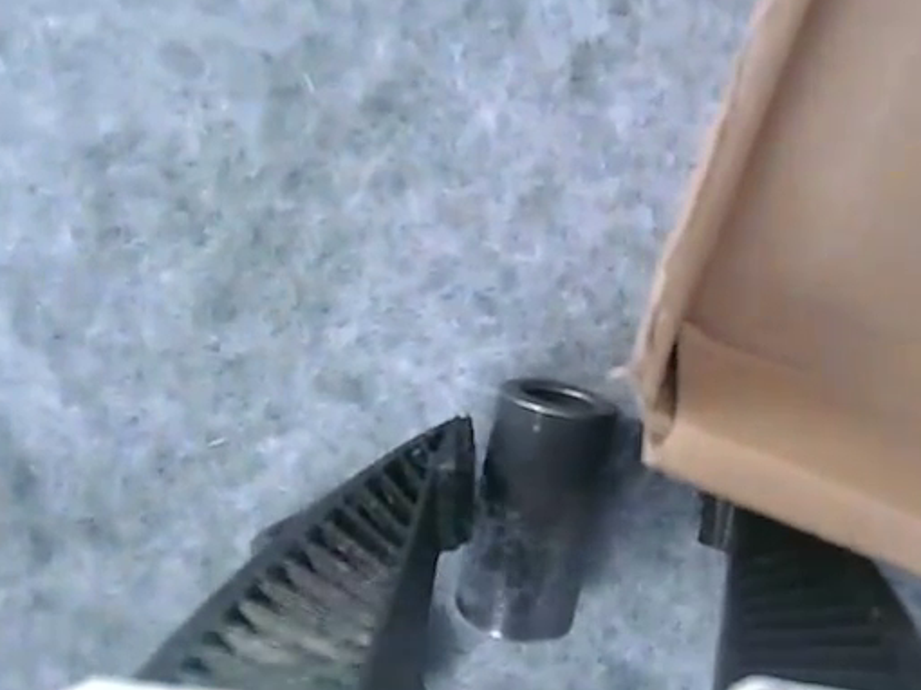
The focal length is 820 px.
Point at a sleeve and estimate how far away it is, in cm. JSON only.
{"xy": [537, 506], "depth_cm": 11.6}
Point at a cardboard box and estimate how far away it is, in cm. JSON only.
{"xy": [894, 246], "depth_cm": 12.0}
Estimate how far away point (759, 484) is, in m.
0.086
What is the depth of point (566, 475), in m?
0.115
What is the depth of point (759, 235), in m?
0.123
